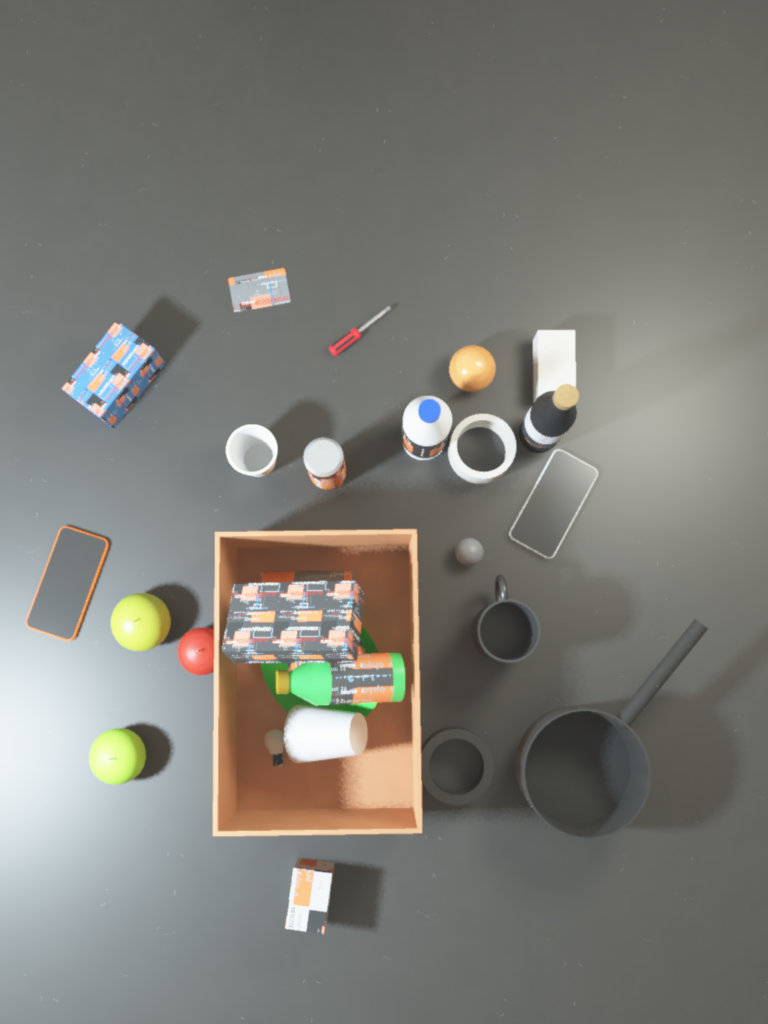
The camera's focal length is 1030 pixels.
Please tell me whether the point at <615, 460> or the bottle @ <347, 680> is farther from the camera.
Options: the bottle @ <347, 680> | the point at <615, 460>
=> the point at <615, 460>
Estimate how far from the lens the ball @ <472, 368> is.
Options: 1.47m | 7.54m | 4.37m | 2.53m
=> 1.47m
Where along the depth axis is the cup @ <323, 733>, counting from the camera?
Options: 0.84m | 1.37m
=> 1.37m
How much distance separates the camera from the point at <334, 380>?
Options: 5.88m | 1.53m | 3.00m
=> 1.53m
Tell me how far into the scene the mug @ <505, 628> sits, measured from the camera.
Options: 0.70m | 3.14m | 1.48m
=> 1.48m
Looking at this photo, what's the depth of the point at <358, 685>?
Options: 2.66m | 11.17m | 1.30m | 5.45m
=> 1.30m
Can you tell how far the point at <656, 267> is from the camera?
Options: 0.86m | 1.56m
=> 1.56m
